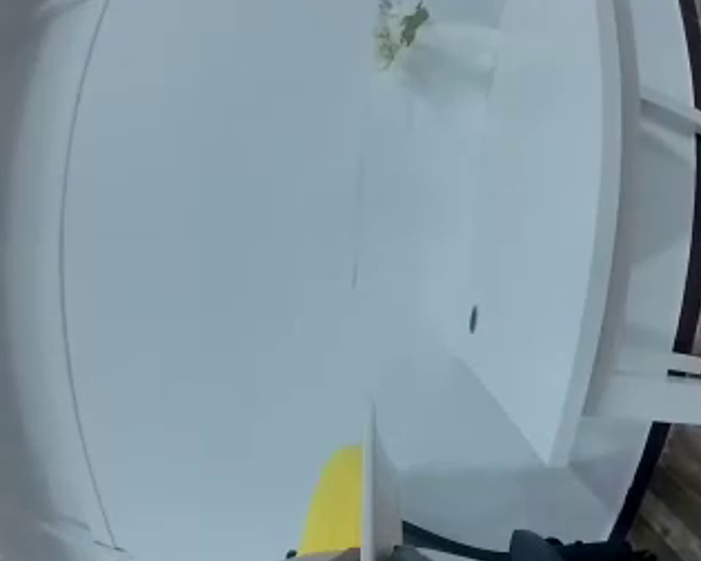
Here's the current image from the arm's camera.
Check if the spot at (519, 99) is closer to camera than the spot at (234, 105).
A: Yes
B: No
A
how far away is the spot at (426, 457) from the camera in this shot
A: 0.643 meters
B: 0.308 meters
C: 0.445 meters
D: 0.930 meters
D
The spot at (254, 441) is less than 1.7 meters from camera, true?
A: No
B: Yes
B
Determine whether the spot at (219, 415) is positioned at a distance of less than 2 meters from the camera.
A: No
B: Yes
B
